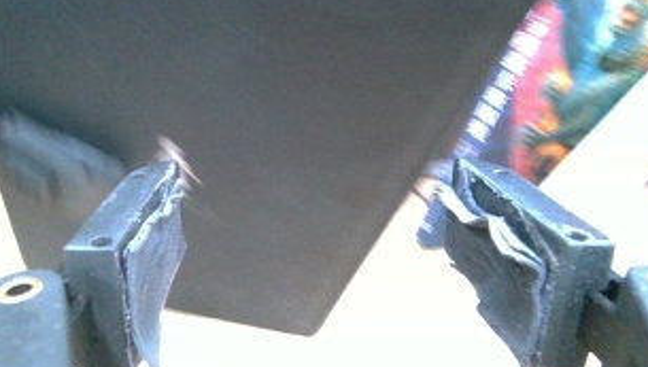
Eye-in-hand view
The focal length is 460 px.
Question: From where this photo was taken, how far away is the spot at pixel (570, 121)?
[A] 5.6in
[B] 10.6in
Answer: B

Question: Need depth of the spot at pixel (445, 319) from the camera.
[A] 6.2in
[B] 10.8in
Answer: B

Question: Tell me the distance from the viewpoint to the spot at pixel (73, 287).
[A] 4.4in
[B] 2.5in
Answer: B

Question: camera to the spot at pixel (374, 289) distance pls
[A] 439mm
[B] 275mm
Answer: B

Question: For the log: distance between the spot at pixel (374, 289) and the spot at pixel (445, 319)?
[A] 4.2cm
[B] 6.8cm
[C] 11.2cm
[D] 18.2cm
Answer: A

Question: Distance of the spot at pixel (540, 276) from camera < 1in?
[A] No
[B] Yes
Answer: A

